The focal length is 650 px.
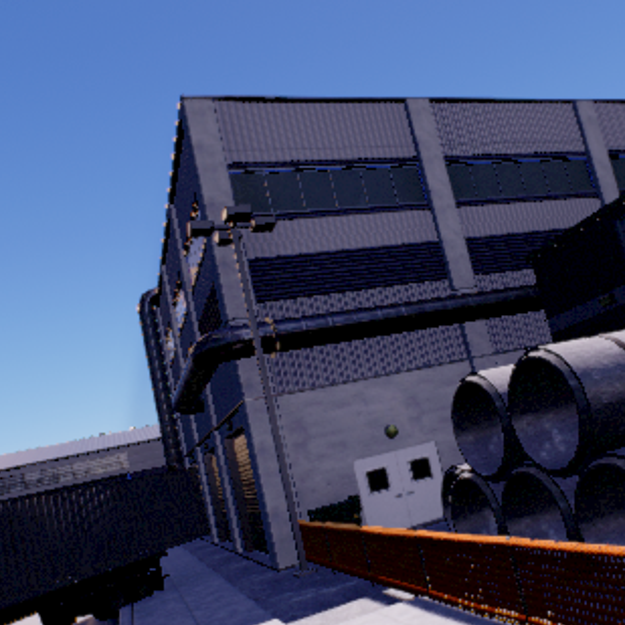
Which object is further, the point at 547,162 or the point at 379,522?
the point at 547,162

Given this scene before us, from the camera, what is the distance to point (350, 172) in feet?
76.5

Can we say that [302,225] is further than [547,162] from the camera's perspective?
No

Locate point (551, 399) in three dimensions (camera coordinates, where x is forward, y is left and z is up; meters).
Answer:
(10.69, -4.16, -1.50)

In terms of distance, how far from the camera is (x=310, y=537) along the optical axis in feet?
58.6

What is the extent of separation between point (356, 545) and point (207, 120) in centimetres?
1454

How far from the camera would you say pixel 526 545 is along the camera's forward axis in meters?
7.41

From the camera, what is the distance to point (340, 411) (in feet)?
67.9

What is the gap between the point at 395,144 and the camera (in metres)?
24.0

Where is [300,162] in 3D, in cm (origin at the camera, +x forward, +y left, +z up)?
(2277, 27, 508)

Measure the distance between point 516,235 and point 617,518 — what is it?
655 inches

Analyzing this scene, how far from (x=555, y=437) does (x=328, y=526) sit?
7180mm

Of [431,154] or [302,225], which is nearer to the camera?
[302,225]

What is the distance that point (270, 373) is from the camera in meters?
20.3

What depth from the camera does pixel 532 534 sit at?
433 inches

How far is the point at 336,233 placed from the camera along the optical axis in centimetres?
2238

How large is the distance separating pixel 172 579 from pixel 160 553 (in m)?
1.89

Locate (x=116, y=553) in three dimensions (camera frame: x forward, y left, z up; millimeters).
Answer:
(19182, 5483, -6917)

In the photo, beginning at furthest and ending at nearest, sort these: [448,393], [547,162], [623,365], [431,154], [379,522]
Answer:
[547,162] > [431,154] > [448,393] > [379,522] > [623,365]

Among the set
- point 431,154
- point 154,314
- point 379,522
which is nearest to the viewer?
point 379,522

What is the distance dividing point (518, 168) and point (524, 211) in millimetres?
1892

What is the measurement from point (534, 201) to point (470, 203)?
2.98 meters

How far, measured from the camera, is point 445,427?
2141 cm
